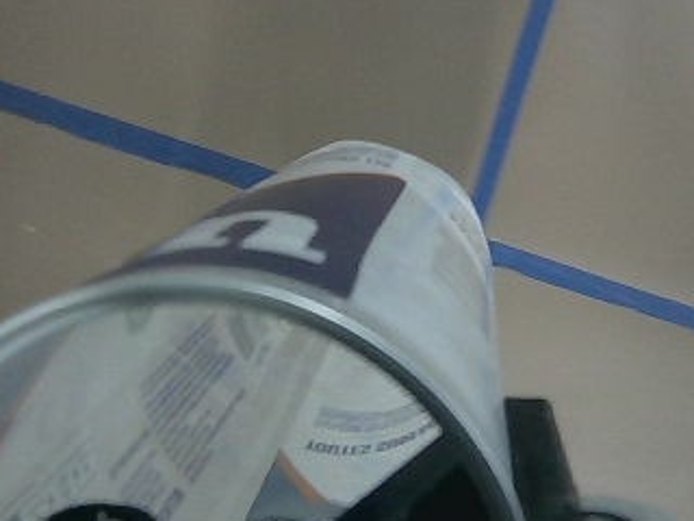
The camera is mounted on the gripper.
**Estimate depth: the spot at (406, 37).**
Roughly 37.7 centimetres from the viewpoint.

**Let me know the depth of the spot at (389, 335).**
Its depth is about 12.3 centimetres.

**Which of these two is further from the camera: the spot at (70, 1), the spot at (675, 413)?**
The farther one is the spot at (675, 413).

**Relative to the camera, is the spot at (33, 276) farther off than the spot at (152, 296)? Reply YES or NO.**
YES

**Is the spot at (434, 72) in excess of 21 centimetres from the lens? Reply YES or NO.**
YES

